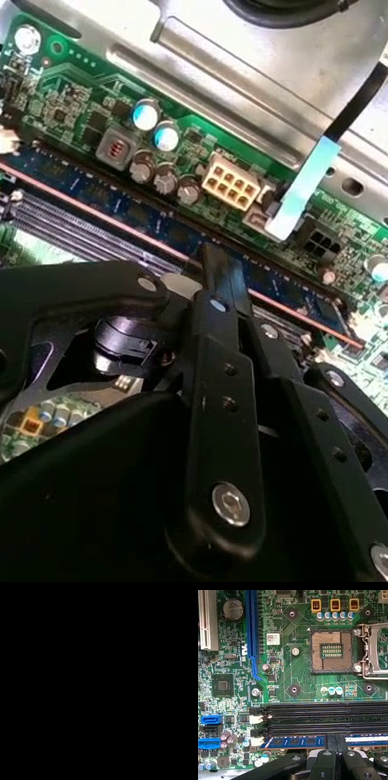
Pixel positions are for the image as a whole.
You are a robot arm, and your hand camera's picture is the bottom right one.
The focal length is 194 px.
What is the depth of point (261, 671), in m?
0.194
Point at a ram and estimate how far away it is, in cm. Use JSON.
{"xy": [312, 742], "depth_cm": 17.7}
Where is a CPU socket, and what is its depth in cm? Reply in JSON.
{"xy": [331, 649], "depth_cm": 19.2}
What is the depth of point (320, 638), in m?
0.192
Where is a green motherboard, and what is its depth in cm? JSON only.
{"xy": [297, 678], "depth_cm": 19.4}
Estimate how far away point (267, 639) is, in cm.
19.2
